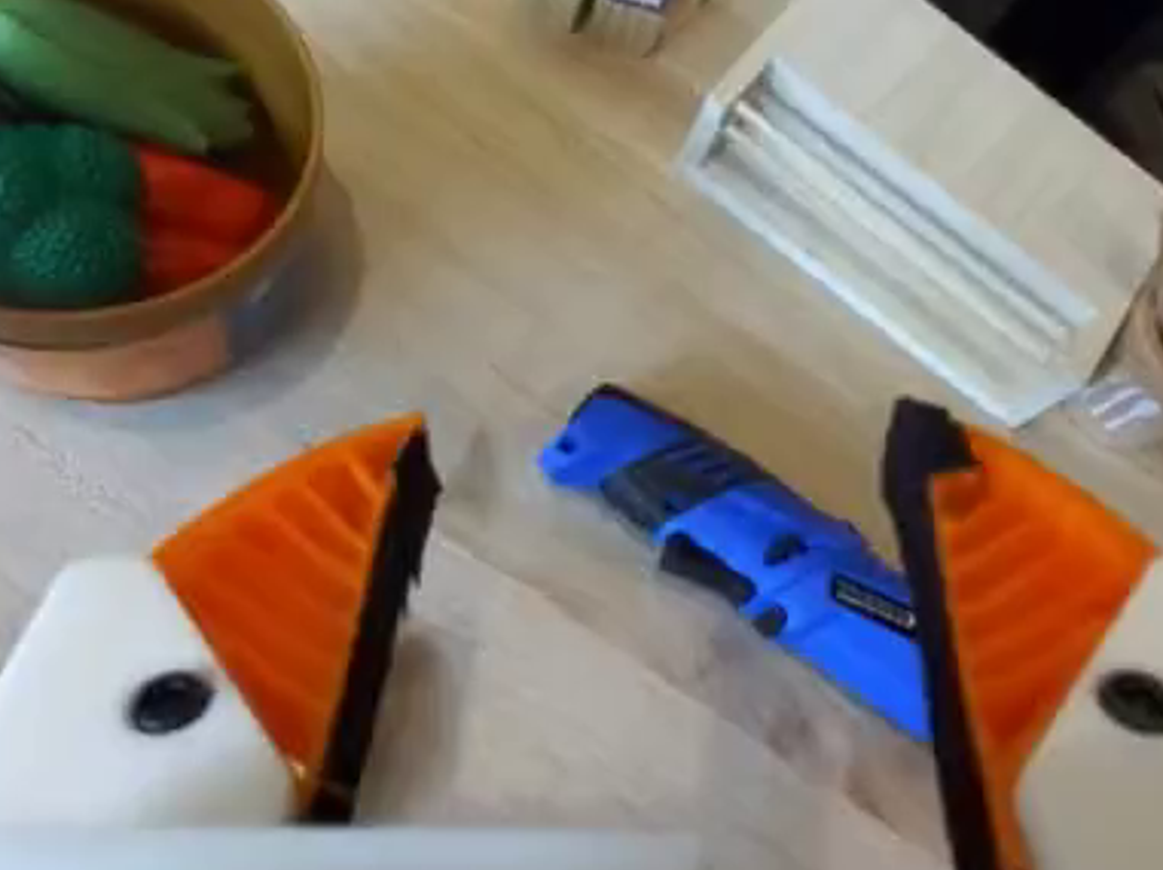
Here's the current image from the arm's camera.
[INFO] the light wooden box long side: 20.0 cm.
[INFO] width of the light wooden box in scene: 13.6 cm.
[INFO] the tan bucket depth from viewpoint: 32.9 cm.
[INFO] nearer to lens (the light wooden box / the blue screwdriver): The blue screwdriver.
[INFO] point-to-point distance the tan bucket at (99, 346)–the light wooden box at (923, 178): 33.2 cm.
